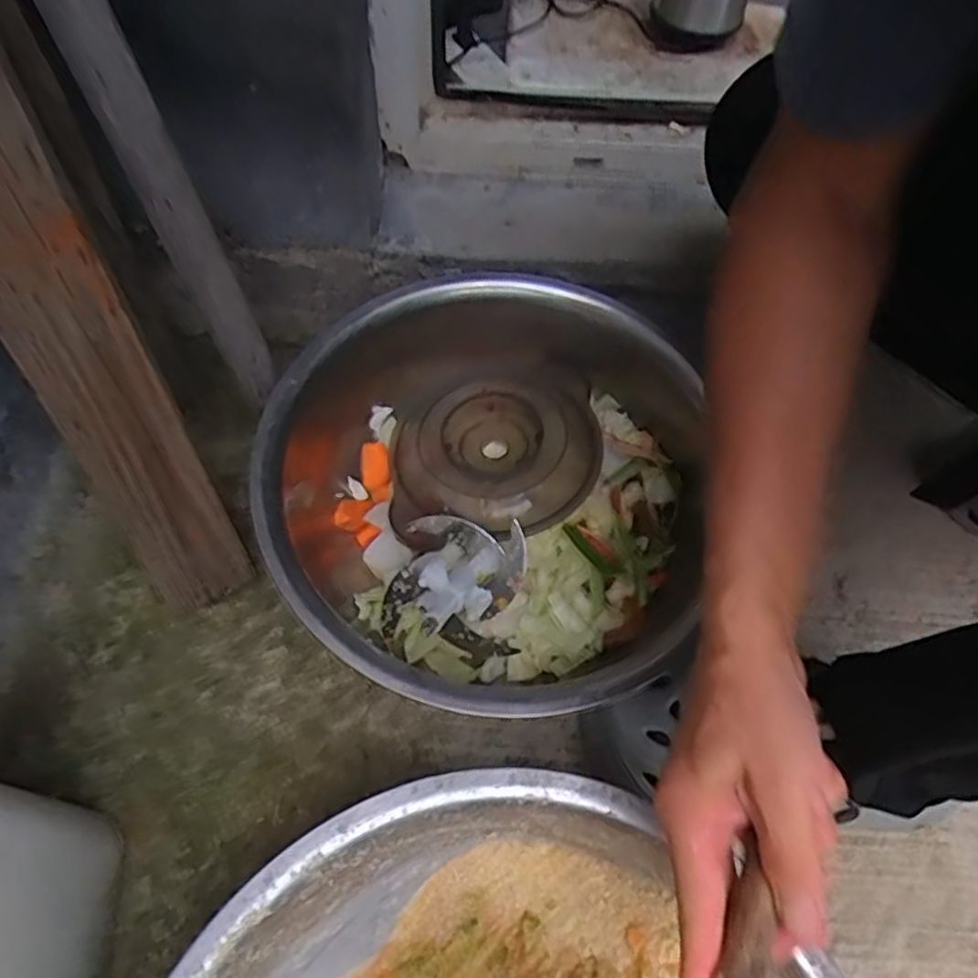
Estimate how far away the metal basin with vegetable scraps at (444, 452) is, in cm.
53.9
